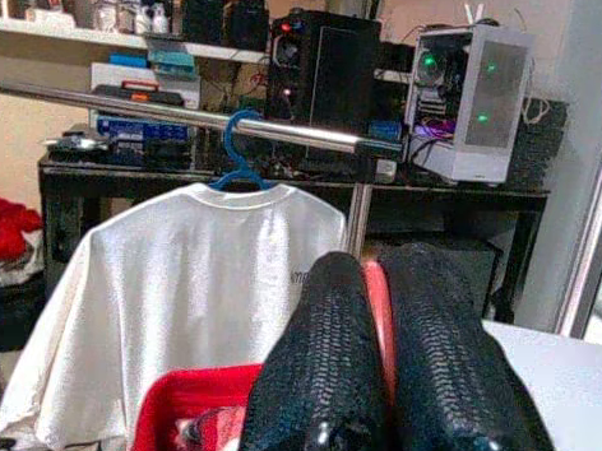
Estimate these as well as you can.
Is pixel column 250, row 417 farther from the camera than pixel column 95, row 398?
no
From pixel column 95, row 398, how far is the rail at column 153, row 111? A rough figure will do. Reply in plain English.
The distance is about 36 cm.
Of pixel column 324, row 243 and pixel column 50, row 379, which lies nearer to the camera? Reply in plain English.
Closer: pixel column 50, row 379
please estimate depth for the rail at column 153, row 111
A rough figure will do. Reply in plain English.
Estimated at 66 cm.
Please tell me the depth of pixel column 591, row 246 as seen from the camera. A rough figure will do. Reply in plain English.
Somewhere near 171 cm.
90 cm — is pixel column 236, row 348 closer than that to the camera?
yes
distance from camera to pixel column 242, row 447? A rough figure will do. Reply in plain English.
About 6 cm.
